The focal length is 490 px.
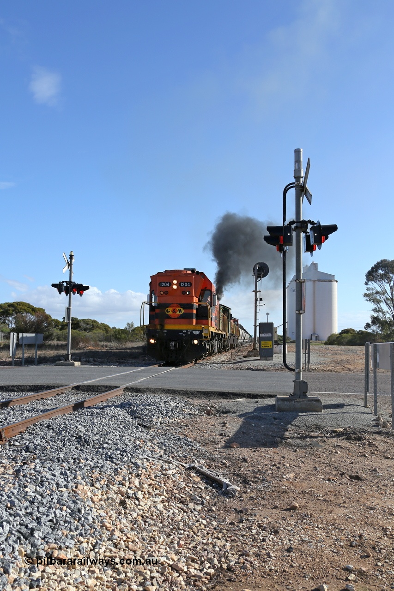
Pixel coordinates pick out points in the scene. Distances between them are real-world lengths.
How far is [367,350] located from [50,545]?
27.7ft

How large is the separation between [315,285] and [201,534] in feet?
200

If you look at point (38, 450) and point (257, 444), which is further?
point (257, 444)

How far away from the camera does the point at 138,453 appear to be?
5242 millimetres

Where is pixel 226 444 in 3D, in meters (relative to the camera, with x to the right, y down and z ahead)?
(0.38, 1.93, 6.33)

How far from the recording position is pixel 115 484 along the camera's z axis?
13.9 ft

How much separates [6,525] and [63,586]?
2.05ft

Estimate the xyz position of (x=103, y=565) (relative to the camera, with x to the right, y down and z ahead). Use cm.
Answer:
(-57, 166, 300)

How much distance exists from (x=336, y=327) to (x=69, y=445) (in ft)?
198

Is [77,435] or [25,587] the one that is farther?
[77,435]

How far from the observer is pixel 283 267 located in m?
8.92

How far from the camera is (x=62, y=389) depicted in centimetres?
1161

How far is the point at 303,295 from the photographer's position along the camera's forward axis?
8.59 meters

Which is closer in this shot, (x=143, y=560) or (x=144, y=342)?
(x=143, y=560)

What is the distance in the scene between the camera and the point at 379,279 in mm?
56281

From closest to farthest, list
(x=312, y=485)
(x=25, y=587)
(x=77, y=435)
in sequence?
(x=25, y=587) < (x=312, y=485) < (x=77, y=435)

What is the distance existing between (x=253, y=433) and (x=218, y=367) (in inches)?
507

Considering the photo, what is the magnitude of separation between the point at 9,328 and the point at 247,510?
55.7m

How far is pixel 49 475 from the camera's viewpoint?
4.14 m

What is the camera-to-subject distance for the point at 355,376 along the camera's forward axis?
16.6 m

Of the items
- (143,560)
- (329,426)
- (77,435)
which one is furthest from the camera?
(329,426)

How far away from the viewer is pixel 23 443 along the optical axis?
213 inches

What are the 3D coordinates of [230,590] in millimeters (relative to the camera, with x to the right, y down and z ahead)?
(205, 1797, 2979)
